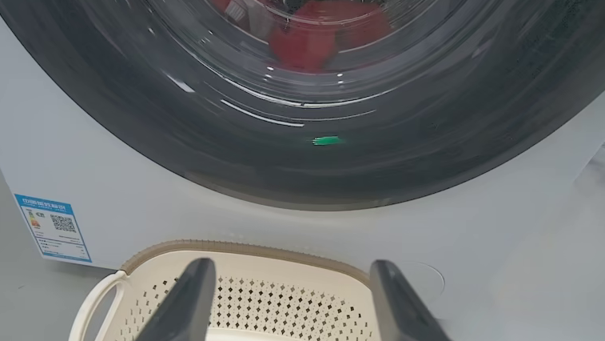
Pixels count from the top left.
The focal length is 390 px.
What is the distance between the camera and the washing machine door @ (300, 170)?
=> Around 343 millimeters.
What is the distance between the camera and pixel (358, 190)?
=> Around 346 millimeters.
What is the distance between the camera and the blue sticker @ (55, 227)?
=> Around 462 millimeters.
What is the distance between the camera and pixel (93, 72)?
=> Around 310 millimeters.
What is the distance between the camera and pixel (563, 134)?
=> Around 350 millimeters.
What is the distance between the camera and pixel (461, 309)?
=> Around 512 millimeters.
